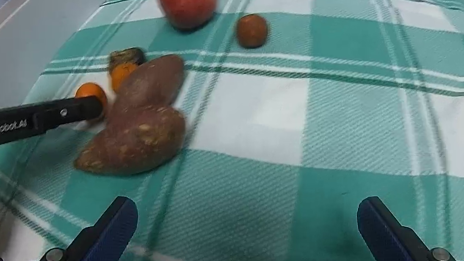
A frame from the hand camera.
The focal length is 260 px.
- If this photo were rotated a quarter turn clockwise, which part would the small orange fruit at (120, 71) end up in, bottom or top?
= top
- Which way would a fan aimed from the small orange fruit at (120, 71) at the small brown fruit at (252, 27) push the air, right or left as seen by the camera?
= right
